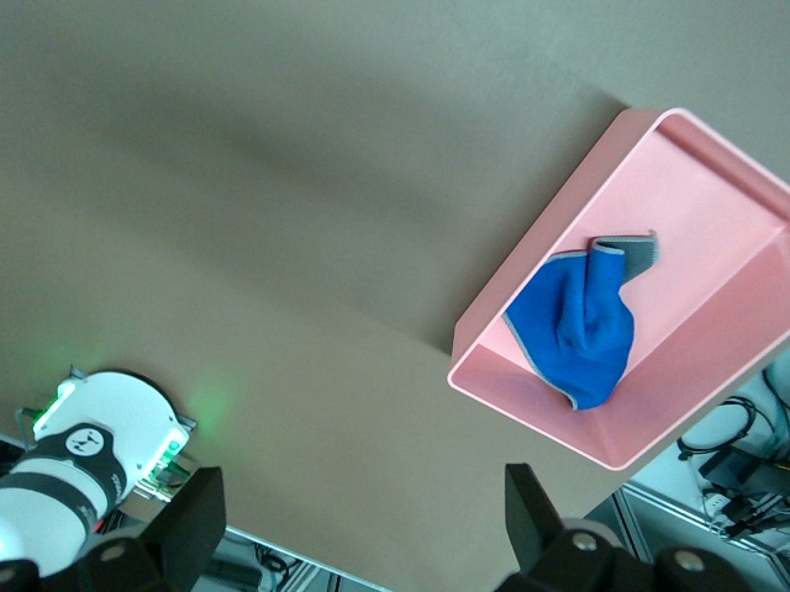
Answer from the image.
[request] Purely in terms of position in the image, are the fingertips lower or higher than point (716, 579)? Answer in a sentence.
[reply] The fingertips are higher in the image.
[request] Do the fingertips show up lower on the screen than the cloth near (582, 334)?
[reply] Yes.
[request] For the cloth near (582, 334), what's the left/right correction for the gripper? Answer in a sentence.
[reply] The TCP must translate sideways to align with the cloth, by 21.8 cm to the right.
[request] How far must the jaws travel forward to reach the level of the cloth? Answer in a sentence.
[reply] The approach depth from the fingertips to the cloth is about 36.0 cm.
